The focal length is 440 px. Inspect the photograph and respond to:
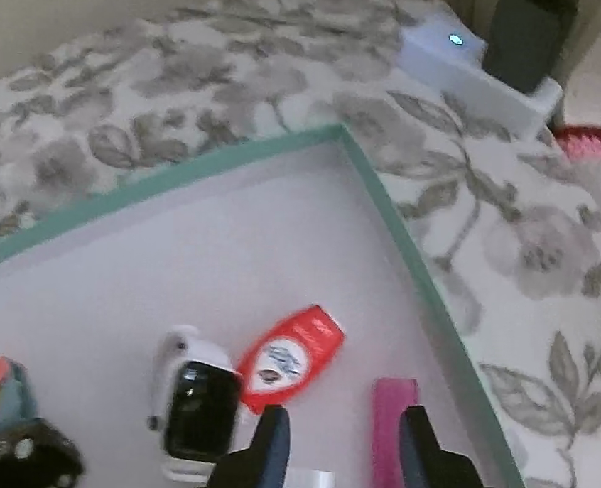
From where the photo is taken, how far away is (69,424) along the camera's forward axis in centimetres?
18.9

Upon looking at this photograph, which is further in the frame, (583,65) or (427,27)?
(427,27)

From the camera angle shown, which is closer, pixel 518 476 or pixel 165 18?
pixel 518 476

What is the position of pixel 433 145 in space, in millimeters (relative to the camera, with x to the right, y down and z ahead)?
(84, -65, 269)

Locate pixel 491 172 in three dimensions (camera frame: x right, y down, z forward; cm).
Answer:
(11.9, -4.8, 25.6)

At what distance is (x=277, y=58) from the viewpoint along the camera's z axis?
325 mm

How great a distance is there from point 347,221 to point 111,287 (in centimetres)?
13.5

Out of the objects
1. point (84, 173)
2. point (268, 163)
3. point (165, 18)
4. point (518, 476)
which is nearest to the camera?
point (518, 476)

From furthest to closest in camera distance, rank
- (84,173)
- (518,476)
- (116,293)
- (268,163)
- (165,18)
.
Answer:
(165,18)
(84,173)
(268,163)
(116,293)
(518,476)

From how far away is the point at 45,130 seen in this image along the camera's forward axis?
0.312 meters

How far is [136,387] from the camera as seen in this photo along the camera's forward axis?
19.7 cm

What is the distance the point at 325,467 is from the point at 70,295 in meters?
0.168

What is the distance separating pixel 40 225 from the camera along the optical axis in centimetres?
22.2

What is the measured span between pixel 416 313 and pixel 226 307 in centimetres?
9.4

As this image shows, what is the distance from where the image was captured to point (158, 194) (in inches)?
9.35

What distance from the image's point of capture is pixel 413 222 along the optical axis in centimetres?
23.9

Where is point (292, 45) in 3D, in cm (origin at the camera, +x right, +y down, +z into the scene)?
(-0.9, -16.5, 33.5)

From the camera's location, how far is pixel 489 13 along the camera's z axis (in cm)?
43.3

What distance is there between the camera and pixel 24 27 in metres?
0.382

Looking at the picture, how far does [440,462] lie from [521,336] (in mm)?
144

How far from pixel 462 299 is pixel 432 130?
4.84 inches

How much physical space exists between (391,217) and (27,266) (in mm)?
219

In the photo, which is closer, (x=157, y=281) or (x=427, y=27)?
(x=157, y=281)
